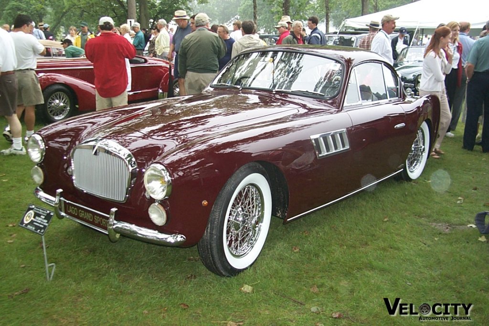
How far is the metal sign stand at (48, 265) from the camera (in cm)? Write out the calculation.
Opposite edges: (44, 235), (50, 281)
True span ≈ 34.0 cm
Span in the image = √((50 - 44)² + (281 - 235)²) = 46 px
Focal length ≈ 450 px
Depth = focal length × true span / span in the image = 450 × 34.0 / 46 = 332.6 cm
